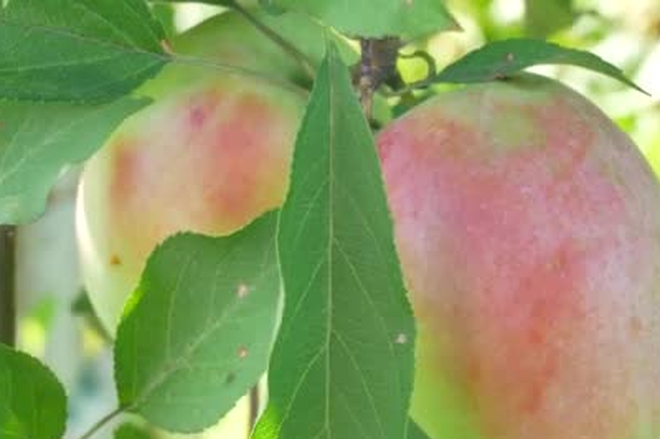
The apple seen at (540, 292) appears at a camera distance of forty-one centimetres.
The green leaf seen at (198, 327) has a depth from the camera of forty-three centimetres.
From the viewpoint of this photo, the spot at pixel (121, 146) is forty-five centimetres away.
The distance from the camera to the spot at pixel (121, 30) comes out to forty-two centimetres.
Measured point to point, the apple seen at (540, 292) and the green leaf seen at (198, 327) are seven centimetres apart.
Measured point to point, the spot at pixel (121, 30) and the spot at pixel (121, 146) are four centimetres apart.
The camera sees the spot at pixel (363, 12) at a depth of forty centimetres.
